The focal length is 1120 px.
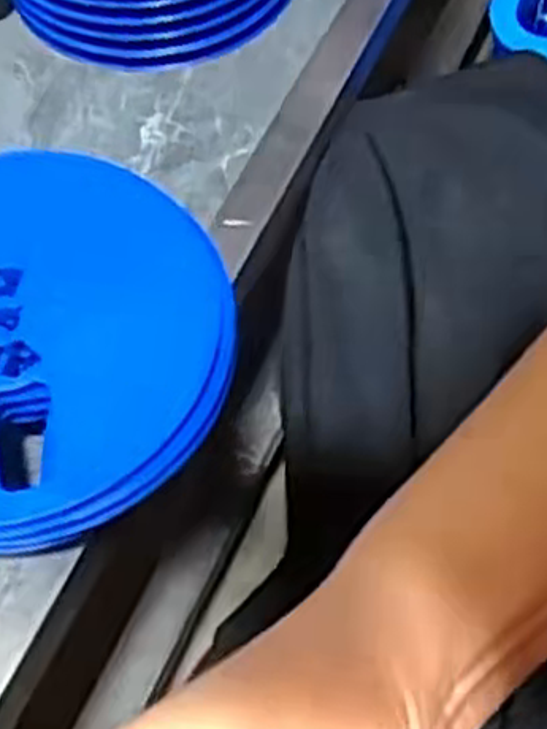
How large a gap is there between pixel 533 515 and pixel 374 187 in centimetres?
32.7

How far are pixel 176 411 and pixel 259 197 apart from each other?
172mm

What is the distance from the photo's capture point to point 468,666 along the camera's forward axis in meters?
0.273

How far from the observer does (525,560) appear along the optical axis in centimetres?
28.4

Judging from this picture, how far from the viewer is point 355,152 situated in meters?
0.603

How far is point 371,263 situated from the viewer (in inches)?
23.05

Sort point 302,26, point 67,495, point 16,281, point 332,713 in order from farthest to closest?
point 302,26 > point 16,281 > point 67,495 > point 332,713

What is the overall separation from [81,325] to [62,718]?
388 millimetres

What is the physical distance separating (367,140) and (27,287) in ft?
0.739

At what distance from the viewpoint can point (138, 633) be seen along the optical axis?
79.4 centimetres

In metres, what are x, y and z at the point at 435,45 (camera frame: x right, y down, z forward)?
(0.175, -0.345, 1.191)

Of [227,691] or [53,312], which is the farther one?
[53,312]

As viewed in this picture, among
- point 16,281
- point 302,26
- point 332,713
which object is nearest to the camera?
point 332,713

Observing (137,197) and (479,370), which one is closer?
(137,197)

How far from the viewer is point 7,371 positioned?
451mm

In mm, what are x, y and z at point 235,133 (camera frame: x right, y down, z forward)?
(-20, -124, 596)

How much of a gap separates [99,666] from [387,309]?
350 mm

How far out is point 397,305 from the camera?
58.2 cm

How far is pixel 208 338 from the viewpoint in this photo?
1.510ft

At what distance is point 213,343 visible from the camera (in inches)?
18.12

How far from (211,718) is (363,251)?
1.229 feet

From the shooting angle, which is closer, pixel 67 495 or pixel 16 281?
pixel 67 495

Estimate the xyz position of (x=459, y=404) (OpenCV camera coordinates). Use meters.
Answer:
(0.093, 0.020, 0.568)
